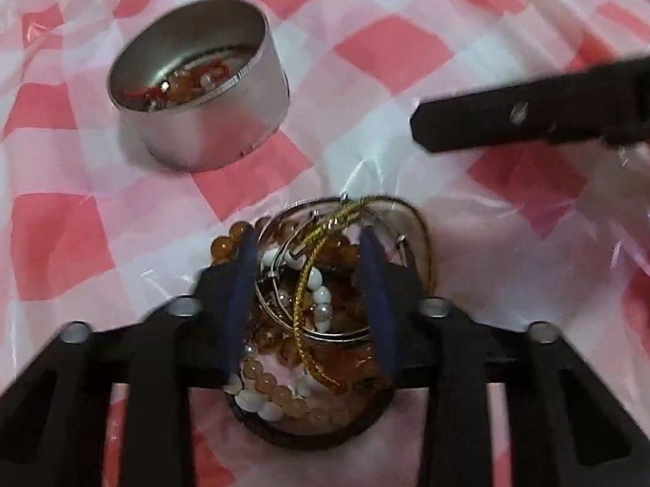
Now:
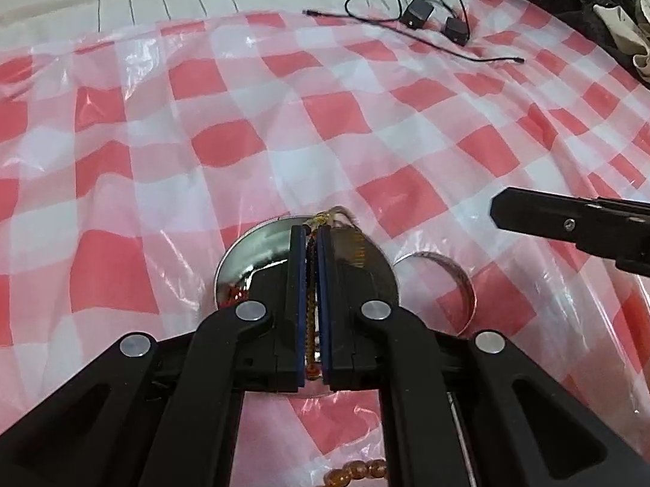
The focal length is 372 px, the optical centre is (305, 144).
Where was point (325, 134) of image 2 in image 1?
out of view
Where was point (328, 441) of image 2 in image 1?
[232, 207]
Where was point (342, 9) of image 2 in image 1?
out of view
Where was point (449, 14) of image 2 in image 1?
out of view
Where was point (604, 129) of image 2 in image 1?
out of view
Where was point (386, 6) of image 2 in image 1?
out of view
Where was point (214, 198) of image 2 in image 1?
[127, 37]
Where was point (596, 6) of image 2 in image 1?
out of view
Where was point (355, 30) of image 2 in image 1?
out of view
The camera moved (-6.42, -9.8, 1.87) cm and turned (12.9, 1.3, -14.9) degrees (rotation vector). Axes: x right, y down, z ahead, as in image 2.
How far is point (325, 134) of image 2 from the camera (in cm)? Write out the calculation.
Match in image 1: out of view, so can't triangulate
Depth ≈ 32.7 cm
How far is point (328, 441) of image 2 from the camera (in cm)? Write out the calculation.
Match in image 1: (232, 207)
Lens distortion: too large to triangulate
Depth ≈ 14.9 cm
